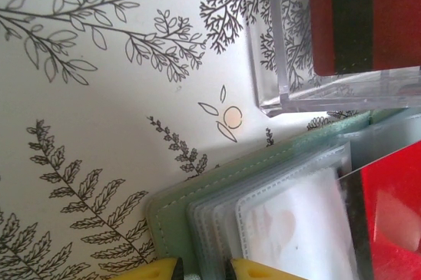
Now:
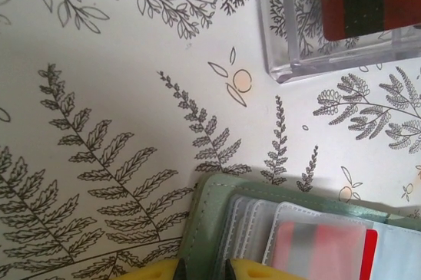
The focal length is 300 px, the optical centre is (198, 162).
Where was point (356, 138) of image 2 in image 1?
hidden
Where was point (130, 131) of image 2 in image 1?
[122, 177]
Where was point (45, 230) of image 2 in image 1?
[40, 279]
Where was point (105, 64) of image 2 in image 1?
[94, 115]
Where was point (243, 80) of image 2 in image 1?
[233, 116]
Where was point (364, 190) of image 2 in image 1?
hidden
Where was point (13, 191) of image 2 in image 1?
[6, 246]
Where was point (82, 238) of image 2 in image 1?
out of view
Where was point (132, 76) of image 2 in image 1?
[122, 124]
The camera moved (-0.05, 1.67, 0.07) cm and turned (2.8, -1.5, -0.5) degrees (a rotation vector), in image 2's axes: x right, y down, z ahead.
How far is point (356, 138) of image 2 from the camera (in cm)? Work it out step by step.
In image 1: hidden, so can't triangulate
Depth ≈ 12.8 cm
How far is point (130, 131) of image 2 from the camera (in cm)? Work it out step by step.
In image 1: (122, 177)
Lens distortion: small
Without the rotation = (122, 177) rotated by (-2.8, 1.5, 0.5) degrees = (130, 191)
Parallax in y = 191 − 131 = 60 px
Pixels from centre = 191 − 162 = 29 px
Depth = (focal length × move down − pixels from centre × move ahead) ÷ parallax = (300 × 1.67 − 29 × 0.07) ÷ 60 = (501 − 2.03) ÷ 60 = 498.97 ÷ 60 = 8.3 cm
